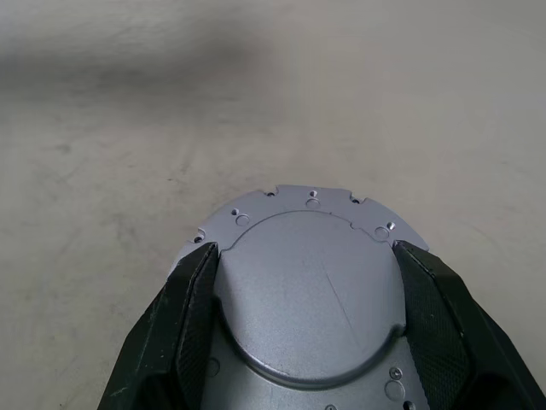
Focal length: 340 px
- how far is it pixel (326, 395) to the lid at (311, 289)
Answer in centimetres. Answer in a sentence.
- Pixel (326, 395) and the lid at (311, 289) are 2.6 centimetres apart.
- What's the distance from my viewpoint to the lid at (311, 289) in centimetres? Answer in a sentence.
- Relative to the camera, the lid at (311, 289) sits at a depth of 9.4 centimetres.
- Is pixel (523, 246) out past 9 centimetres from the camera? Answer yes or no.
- yes
